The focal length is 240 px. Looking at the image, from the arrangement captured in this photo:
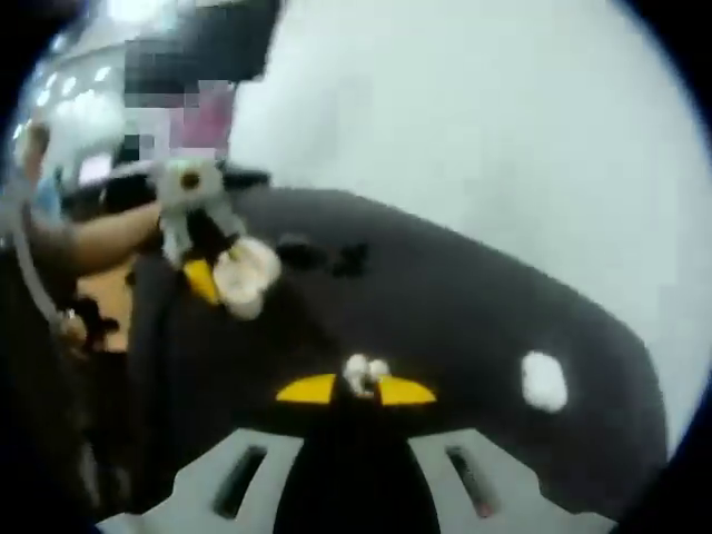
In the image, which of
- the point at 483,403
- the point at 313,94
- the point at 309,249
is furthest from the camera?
the point at 313,94

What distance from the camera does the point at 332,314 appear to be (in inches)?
8.02

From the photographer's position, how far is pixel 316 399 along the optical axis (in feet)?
0.26

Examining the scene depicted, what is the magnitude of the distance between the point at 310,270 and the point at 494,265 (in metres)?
0.35

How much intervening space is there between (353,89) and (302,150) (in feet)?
1.42

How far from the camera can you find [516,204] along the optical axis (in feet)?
1.55

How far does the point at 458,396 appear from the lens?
5.38 inches

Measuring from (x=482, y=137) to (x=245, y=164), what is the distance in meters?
1.81

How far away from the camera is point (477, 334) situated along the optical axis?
0.21 metres

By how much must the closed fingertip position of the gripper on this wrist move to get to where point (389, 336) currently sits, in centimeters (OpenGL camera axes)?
(1.6, -0.1, -6.1)

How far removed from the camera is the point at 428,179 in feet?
2.11

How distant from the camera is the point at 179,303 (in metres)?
0.17

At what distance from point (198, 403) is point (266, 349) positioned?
0.211 ft

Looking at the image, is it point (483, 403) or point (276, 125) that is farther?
point (276, 125)

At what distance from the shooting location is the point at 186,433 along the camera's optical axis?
0.08 metres

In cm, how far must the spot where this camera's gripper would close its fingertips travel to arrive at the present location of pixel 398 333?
7.0

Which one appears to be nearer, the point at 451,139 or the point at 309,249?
the point at 309,249

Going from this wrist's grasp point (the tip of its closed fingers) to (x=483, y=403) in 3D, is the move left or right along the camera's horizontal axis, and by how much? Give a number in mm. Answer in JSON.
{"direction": "right", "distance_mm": 79}

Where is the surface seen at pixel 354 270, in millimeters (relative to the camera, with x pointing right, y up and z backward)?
(-2, -3, -287)

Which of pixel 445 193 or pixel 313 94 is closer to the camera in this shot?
pixel 445 193

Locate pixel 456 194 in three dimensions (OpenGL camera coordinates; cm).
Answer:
(27.9, 20.7, -59.3)

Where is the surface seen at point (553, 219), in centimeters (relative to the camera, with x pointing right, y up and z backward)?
(46.9, 11.6, -40.7)

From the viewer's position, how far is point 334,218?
49.7 cm

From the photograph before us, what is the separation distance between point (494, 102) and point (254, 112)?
1.70 meters

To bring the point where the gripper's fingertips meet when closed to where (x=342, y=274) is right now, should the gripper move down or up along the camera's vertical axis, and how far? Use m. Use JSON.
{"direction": "up", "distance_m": 0.048}

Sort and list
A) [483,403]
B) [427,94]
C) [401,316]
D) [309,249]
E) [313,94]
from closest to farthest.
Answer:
[483,403] < [401,316] < [309,249] < [427,94] < [313,94]

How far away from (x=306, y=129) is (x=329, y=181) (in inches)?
13.25
